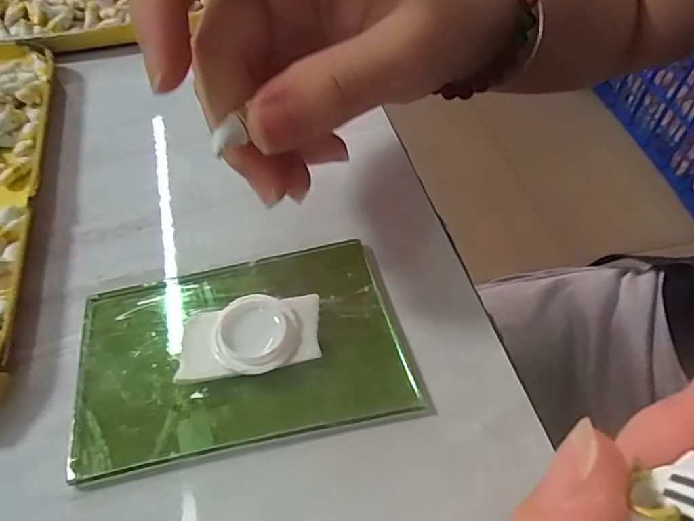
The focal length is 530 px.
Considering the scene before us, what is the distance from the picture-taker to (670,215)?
121.3 cm

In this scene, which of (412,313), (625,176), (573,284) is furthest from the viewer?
(625,176)

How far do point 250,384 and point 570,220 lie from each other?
1.210 meters

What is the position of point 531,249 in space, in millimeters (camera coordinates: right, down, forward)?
(429, -24, 1260)

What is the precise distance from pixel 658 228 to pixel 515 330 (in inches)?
41.48

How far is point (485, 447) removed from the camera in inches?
6.34

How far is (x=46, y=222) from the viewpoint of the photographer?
206 mm

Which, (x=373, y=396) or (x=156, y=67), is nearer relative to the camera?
(x=156, y=67)

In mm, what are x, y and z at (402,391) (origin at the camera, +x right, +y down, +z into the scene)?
(17, 41, 166)

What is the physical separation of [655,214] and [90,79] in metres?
1.252

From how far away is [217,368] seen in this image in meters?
0.165

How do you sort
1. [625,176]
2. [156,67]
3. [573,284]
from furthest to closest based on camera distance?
1. [625,176]
2. [573,284]
3. [156,67]

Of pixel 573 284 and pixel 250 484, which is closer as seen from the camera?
pixel 250 484

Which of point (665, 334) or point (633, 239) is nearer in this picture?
point (665, 334)

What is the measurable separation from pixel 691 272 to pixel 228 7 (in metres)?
0.343

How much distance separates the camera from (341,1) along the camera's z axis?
155 millimetres

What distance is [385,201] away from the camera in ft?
0.712

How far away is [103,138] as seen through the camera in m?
0.241

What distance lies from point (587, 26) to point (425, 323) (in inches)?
8.28

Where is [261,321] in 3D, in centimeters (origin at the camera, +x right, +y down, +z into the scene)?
(-2.8, 2.0, 17.3)

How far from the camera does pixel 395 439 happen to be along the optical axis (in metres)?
0.162

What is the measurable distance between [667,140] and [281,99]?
1.424m

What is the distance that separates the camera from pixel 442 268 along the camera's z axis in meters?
0.200
